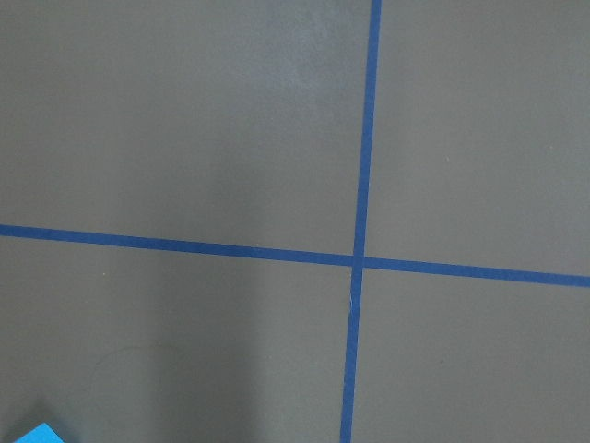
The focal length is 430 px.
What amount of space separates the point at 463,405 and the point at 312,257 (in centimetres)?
19.9

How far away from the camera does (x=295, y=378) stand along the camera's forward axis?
1.312 feet

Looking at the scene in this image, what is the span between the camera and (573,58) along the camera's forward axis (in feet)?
1.47

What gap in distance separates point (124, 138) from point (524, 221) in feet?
1.33

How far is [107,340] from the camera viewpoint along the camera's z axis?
39.7 cm

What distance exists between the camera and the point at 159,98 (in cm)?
42.6

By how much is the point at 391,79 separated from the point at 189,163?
0.22 m

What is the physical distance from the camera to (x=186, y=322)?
15.83 inches

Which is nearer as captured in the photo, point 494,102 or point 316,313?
point 316,313

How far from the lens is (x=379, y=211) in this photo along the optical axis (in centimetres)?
42.1

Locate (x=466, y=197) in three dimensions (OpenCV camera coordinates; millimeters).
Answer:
(171, -22, 426)

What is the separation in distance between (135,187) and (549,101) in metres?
0.43

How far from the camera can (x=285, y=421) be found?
0.40 metres

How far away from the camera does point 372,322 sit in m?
0.41

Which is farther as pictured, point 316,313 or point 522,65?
point 522,65

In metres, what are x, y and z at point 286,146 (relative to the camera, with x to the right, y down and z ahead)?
(-0.009, -0.073, 0.425)

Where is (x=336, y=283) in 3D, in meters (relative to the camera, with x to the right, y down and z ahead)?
(0.040, 0.062, 0.411)

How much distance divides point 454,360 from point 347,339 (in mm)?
106

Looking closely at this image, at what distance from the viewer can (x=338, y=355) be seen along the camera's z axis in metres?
0.40

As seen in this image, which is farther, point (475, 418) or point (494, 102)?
point (494, 102)

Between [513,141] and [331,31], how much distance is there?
21.9cm
